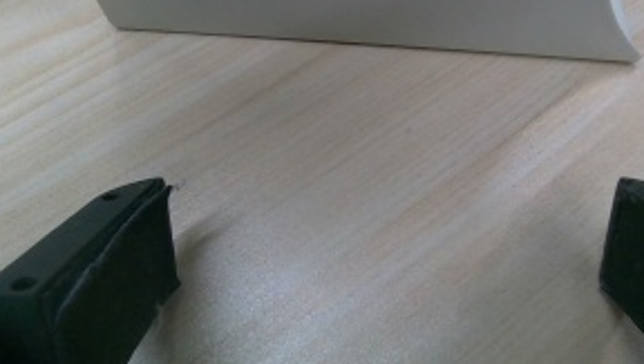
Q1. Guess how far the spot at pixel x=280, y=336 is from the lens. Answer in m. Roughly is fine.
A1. 0.10 m

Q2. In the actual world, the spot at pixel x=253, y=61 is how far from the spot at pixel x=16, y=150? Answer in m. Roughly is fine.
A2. 0.06 m

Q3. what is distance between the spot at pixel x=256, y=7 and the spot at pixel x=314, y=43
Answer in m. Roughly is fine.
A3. 0.02 m

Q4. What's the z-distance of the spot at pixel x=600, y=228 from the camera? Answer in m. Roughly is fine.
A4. 0.11 m

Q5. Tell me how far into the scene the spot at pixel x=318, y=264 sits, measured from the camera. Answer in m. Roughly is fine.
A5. 0.11 m

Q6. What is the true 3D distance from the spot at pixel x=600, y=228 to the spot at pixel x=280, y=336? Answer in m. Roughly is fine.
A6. 0.07 m

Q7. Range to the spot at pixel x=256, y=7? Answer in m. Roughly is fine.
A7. 0.13 m

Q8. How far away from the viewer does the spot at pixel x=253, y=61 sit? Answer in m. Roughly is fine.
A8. 0.13 m

